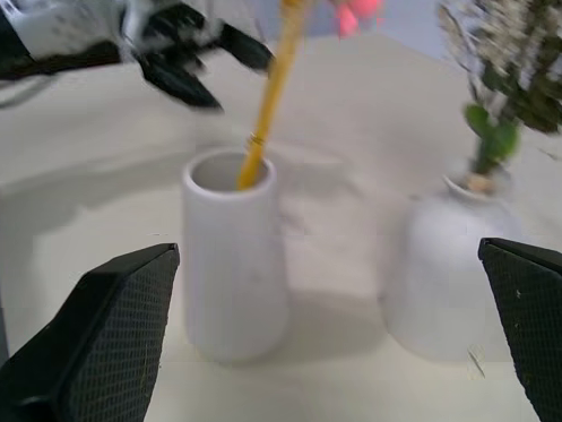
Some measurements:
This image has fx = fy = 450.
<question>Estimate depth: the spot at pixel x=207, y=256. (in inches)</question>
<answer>10.6 inches</answer>
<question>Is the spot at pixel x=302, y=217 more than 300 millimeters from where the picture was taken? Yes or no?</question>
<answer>Yes</answer>
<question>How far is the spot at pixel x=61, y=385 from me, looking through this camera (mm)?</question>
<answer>57 millimeters</answer>
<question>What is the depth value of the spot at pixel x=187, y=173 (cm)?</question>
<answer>25.9 centimeters</answer>
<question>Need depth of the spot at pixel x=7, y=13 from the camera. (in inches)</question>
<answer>13.6 inches</answer>
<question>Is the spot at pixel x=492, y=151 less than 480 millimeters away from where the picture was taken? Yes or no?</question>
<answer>Yes</answer>
